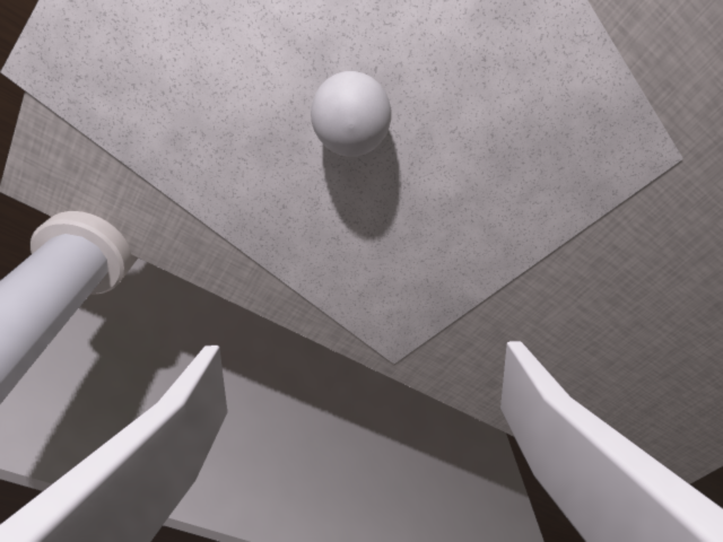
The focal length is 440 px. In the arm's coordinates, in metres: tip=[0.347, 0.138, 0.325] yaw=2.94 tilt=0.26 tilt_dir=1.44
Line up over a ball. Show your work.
Ball: pixel (350, 113)
Going straight down, the gripper lands at: (354, 130)
Offset right in the image ≈ -0.003 m
Offset up in the image ≈ 0.013 m
Image right, in the arm's axes = (cos(yaw), sin(yaw)) = (cos(2.94), sin(2.94)) = (-0.980, 0.200)
Image up, in the arm's axes = (-sin(yaw), cos(yaw)) = (-0.200, -0.980)
Move = offset right * image right + offset up * image up = -0.003 * (-0.980, 0.200) + 0.013 * (-0.200, -0.980) = (0.000, -0.013) m
Goal = tip + move = (0.347, 0.138) + (0.000, -0.013) = (0.347, 0.125) m
Length of the move = sqrt(0.000^2 + (-0.013)^2) = 0.013 m
Lined up already (within 0.02 m)? 0.013 < 0.02, so yes
